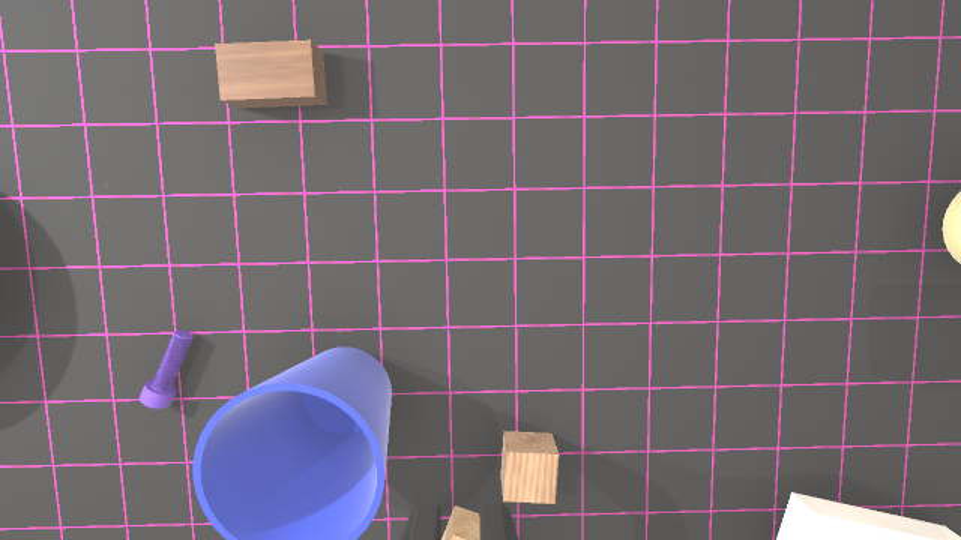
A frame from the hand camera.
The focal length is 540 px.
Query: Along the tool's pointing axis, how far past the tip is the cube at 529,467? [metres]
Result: 0.11 metres
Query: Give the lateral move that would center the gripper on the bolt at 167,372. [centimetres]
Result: 16 centimetres to the left
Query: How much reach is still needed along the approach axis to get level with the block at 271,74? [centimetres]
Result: 11 centimetres
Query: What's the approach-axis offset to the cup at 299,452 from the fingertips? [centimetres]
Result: 10 centimetres
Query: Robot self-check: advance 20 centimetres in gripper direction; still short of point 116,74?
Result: no
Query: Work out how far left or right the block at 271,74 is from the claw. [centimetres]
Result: 9 centimetres to the left
